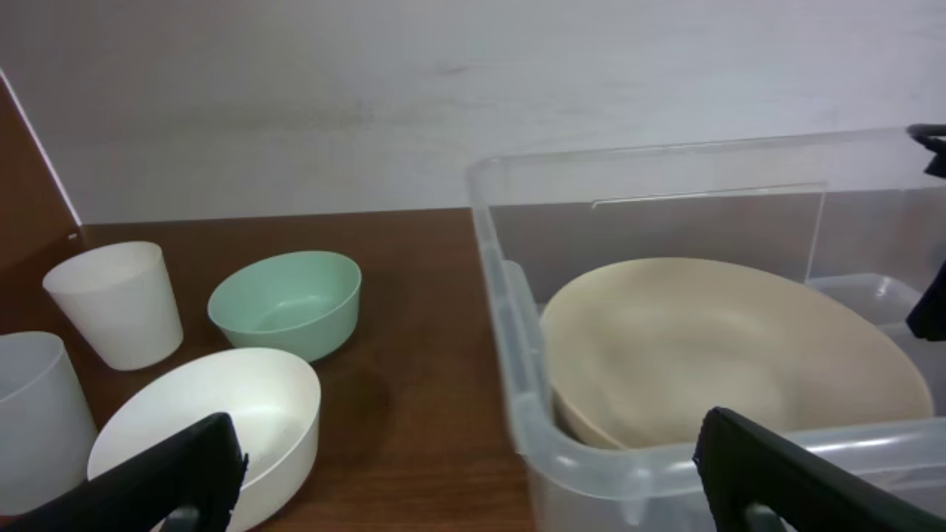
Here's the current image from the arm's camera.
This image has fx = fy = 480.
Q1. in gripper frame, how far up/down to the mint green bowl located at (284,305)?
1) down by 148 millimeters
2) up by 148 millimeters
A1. 1

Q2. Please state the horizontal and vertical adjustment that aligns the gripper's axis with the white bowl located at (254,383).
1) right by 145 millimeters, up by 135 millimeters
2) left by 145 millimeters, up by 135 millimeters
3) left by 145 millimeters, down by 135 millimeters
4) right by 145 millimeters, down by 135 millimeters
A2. 3

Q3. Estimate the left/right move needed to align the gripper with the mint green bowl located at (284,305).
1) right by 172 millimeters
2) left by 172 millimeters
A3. 2

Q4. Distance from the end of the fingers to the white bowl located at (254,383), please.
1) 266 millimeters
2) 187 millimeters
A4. 1

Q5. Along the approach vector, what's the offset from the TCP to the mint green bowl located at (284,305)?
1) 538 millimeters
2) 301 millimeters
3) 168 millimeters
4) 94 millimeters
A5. 2

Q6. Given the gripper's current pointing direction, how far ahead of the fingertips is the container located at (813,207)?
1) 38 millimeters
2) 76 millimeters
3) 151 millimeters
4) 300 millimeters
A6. 4

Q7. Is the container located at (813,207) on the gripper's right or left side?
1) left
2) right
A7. 2

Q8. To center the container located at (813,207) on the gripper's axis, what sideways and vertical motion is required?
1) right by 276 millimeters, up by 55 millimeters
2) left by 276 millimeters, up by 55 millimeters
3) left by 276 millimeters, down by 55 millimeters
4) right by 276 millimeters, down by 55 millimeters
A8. 4

